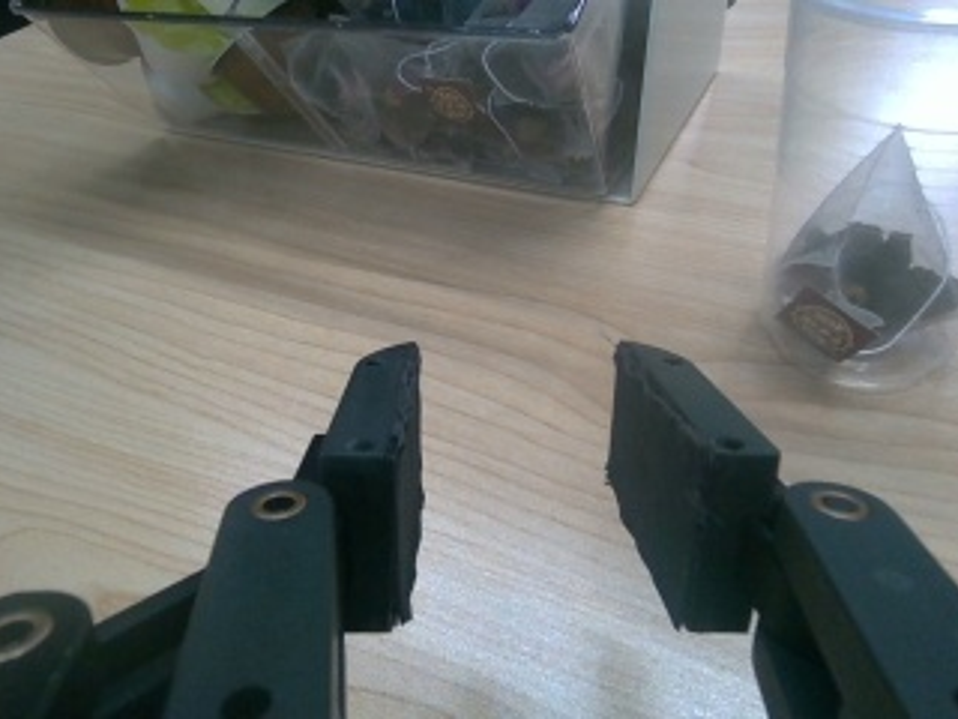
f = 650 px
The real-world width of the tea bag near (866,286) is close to 4.1 centimetres.
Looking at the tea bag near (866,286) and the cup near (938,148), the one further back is the tea bag.
